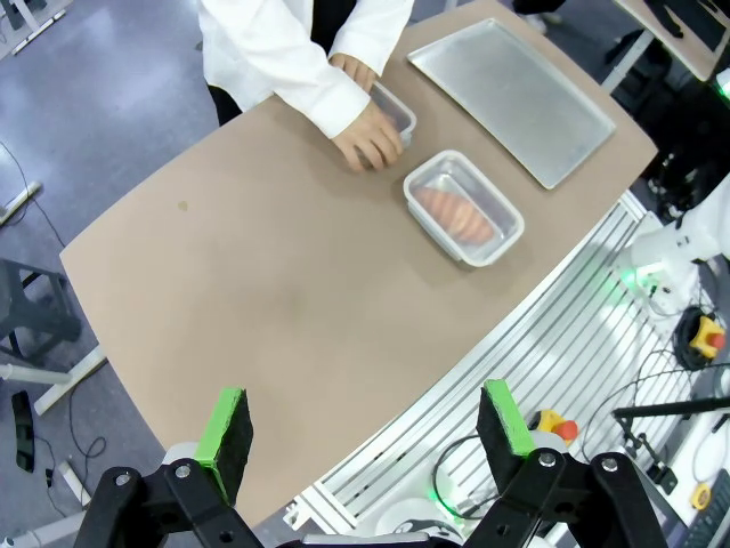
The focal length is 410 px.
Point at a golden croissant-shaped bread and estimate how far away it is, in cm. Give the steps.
Pixel: (457, 216)
Endpoints: (429, 188), (483, 242)
Size in the image = √((483 - 429)² + (242 - 188)²) = 76 px
True size ≈ 13.1 cm
Depth = focal length · true size / size in the image = 410 · 13.1 / 76 = 70.7 cm
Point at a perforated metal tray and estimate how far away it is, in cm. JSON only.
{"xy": [493, 73], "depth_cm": 80.3}
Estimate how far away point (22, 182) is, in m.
1.56
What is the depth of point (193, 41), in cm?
185.9
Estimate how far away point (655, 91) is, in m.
1.88
